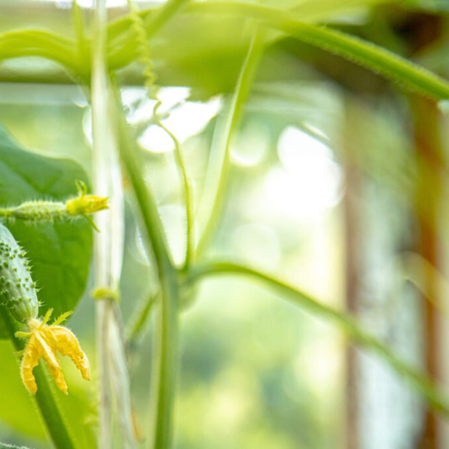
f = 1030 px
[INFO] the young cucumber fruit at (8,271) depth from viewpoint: 14.7 in
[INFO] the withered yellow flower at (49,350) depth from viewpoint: 14.2 in
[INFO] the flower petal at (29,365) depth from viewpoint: 14.3 in
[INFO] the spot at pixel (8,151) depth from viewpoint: 19.1 in
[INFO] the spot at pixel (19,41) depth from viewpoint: 20.0 in
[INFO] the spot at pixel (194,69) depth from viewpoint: 30.4 in
